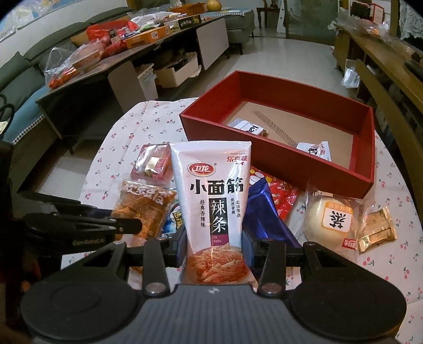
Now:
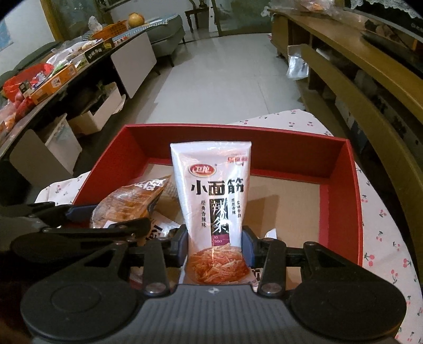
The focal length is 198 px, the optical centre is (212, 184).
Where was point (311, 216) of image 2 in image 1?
[347, 148]
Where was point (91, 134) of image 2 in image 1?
[168, 88]
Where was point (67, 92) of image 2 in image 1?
[160, 46]
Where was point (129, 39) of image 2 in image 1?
[211, 20]
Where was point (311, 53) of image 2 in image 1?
[363, 68]
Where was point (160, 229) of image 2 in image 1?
[258, 128]
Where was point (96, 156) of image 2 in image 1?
hidden
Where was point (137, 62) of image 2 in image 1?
[214, 42]
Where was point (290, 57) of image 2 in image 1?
[346, 69]
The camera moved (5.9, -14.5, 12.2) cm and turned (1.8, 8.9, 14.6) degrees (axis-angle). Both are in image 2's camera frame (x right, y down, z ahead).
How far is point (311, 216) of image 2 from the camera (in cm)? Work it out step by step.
Match in image 1: (347, 148)
Lens distortion: too large to triangulate
Depth ≈ 20.3 cm
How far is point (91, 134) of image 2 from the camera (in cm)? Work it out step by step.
Match in image 1: (168, 88)
Lens distortion: too large to triangulate
Depth ≈ 70.8 cm
